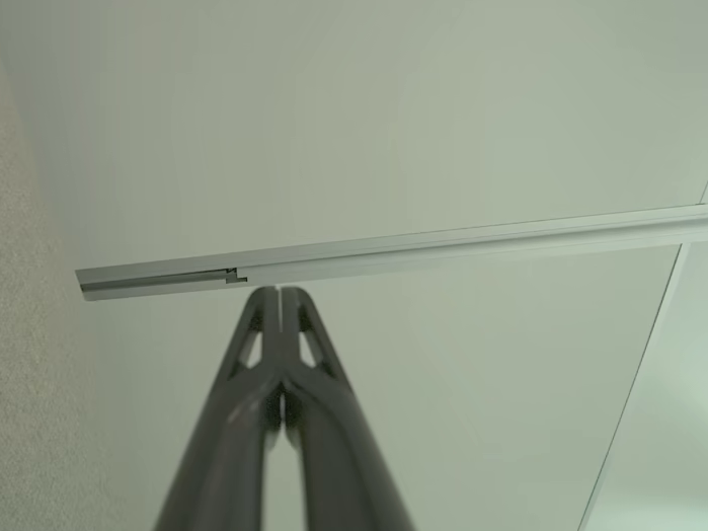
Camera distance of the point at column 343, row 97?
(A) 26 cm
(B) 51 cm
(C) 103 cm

(B)

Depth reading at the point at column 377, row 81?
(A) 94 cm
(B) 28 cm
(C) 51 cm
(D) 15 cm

(C)

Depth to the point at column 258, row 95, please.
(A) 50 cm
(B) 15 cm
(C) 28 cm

(A)

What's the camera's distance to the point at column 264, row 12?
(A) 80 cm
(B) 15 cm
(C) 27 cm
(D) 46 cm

(D)

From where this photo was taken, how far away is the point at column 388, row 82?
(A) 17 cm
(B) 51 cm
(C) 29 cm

(B)

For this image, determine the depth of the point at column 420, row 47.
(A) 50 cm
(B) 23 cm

(A)

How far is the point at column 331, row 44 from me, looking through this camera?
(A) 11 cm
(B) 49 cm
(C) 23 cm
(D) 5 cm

(B)

